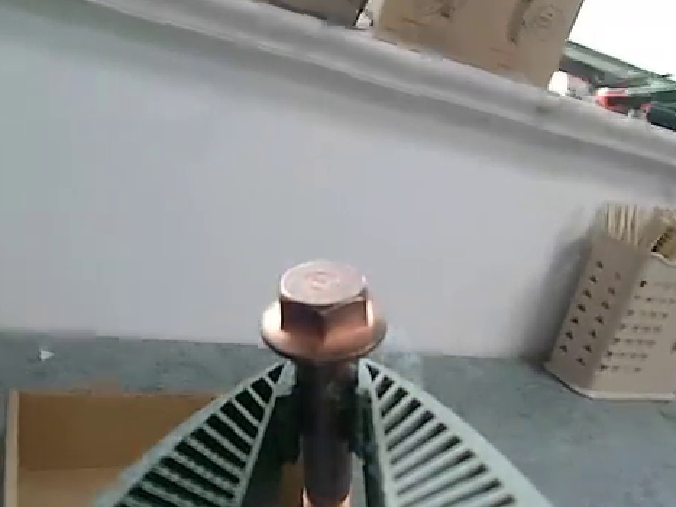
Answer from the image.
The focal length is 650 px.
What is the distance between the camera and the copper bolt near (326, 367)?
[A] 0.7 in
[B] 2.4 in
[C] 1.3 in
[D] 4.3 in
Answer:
[D] 4.3 in
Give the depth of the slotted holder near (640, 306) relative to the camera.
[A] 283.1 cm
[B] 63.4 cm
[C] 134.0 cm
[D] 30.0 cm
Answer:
[B] 63.4 cm
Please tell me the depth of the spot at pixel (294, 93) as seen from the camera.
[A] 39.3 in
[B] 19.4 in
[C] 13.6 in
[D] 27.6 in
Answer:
[B] 19.4 in
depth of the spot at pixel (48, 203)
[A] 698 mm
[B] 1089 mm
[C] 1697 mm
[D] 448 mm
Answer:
[D] 448 mm
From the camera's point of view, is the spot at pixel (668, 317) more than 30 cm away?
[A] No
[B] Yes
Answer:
[B] Yes
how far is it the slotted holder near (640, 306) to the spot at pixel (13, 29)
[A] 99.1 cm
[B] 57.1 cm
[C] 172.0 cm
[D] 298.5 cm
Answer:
[B] 57.1 cm
